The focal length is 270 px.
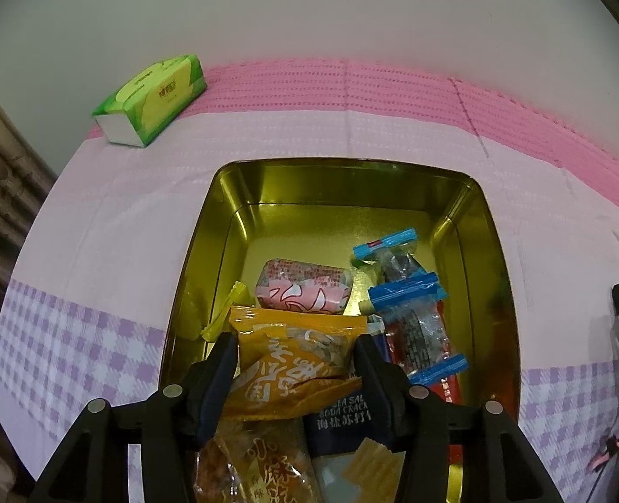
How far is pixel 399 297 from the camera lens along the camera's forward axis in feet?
0.452

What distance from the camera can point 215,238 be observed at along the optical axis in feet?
0.531

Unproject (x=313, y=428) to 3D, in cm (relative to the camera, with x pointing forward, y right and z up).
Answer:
(11.6, 0.3, -8.9)

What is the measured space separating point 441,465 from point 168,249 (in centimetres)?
21.1

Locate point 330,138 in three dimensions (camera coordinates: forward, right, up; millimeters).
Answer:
(239, 21, 107)

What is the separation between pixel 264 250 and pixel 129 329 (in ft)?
0.385

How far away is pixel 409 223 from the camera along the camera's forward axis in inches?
7.49

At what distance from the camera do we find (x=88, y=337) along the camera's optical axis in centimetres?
15.5

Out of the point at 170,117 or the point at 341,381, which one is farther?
the point at 170,117

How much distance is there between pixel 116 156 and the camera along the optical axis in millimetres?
261

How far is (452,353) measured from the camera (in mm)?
122

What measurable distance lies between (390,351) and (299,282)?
0.059 m

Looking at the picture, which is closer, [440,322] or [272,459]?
[272,459]

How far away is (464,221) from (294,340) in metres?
0.144

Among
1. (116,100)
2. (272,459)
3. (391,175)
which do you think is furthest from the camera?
(116,100)

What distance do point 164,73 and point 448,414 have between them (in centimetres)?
38.9

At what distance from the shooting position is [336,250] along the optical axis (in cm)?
18.2

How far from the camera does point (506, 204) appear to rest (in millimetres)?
198

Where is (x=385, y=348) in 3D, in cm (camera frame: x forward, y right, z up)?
(12.4, 3.8, -4.7)

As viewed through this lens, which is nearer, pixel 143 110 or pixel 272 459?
pixel 272 459

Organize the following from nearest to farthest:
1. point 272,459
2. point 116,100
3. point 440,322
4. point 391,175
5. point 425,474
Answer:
point 425,474 < point 272,459 < point 440,322 < point 391,175 < point 116,100

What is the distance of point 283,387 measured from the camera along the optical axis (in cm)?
9.8

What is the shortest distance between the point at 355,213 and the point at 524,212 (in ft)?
0.556
